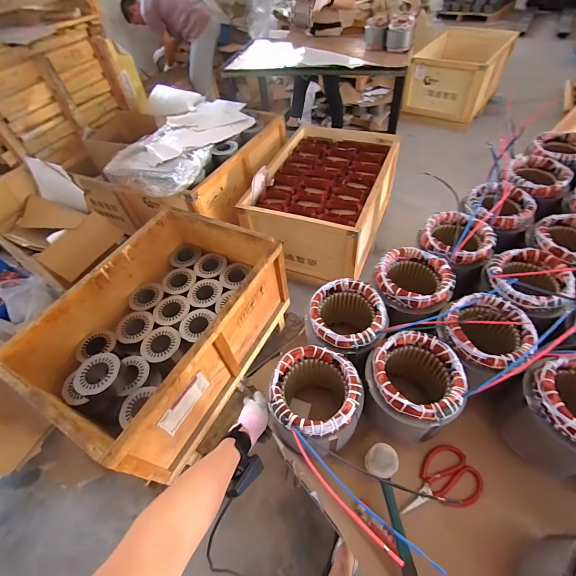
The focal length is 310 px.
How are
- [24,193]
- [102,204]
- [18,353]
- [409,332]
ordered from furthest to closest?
1. [102,204]
2. [24,193]
3. [18,353]
4. [409,332]

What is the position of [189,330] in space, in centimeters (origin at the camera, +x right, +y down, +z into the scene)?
(-37.7, 16.5, 119.8)

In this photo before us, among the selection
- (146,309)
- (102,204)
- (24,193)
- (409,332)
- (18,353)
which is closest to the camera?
(409,332)

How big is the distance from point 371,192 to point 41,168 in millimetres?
1514

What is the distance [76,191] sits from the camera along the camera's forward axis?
139.0cm

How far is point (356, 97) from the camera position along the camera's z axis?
245.7cm

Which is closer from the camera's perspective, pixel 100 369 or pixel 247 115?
pixel 100 369

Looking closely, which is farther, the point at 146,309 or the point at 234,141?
the point at 234,141

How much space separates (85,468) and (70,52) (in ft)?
7.427

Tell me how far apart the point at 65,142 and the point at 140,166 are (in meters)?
0.815

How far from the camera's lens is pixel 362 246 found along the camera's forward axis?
5.500ft

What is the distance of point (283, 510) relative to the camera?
1.132 meters

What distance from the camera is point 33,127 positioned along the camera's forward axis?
1.775 metres

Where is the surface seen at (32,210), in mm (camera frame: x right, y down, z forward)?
(-1244, -377, 1515)

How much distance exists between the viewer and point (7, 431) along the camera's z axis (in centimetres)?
112.7

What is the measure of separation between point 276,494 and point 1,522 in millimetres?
1054

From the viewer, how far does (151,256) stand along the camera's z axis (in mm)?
1343

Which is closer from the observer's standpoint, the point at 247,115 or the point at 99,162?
the point at 247,115

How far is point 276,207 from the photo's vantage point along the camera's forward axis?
153.4cm

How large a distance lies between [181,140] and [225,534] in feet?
5.773

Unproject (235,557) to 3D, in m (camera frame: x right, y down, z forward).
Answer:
(-0.179, 0.921, 1.064)

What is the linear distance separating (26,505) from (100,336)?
0.751 m

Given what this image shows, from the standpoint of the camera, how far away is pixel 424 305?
1.893 ft
